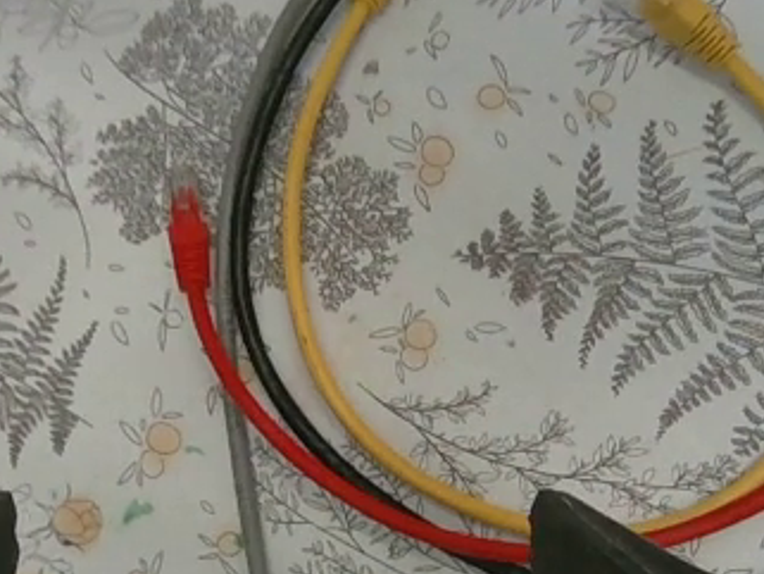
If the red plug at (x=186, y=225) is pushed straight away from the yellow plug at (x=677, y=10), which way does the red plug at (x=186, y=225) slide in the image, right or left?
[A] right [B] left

[B] left

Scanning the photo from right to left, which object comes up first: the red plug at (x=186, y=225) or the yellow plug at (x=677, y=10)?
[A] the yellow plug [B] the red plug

[A] the yellow plug

